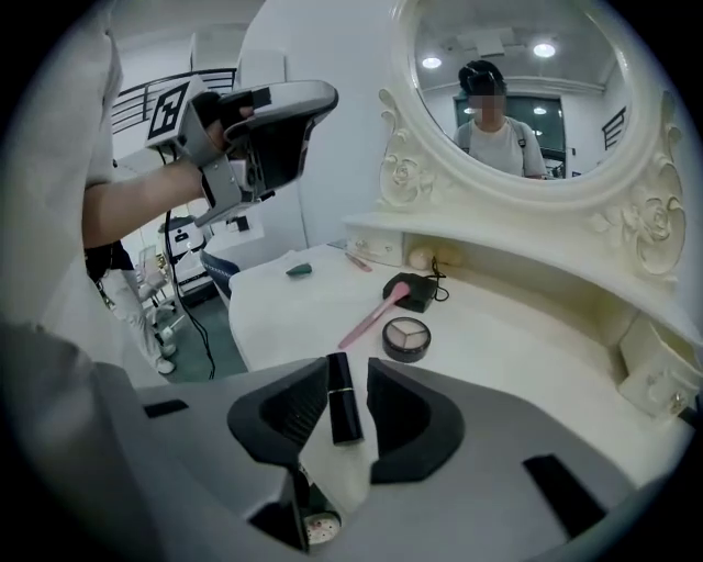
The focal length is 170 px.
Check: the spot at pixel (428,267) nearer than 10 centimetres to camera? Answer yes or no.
no
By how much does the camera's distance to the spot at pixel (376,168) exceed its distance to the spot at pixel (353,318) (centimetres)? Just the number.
23.4
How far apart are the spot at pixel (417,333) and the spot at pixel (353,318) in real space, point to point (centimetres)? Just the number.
8.8
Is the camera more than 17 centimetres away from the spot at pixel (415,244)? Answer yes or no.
yes
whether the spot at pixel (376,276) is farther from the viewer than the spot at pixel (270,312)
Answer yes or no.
yes
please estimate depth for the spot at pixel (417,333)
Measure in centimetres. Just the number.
16.2
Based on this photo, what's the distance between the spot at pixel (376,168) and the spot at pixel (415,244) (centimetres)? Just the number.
30.9
